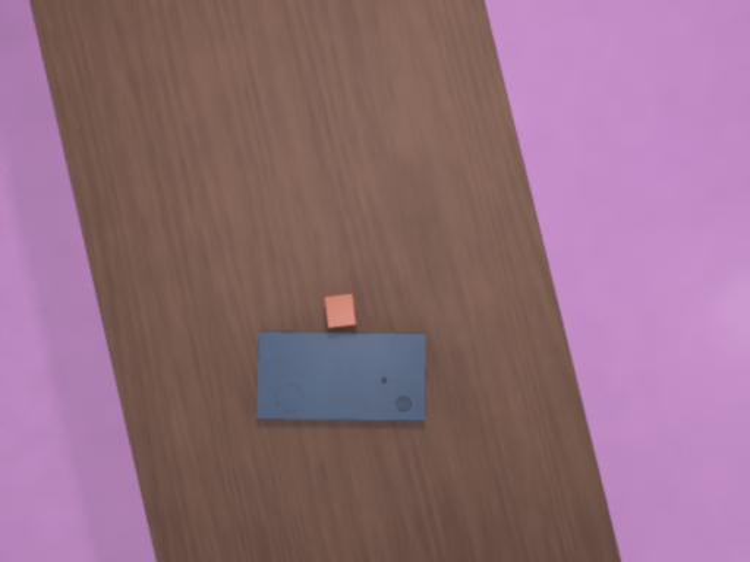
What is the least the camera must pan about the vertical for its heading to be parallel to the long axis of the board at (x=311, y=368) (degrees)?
86
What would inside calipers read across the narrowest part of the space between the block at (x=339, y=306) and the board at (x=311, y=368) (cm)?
0.7
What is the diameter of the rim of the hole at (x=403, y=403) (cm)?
2.0
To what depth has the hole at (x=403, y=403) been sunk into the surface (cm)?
0.8
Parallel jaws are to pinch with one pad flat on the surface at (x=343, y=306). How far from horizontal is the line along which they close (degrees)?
90
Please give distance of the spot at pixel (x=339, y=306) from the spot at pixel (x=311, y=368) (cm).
8.9
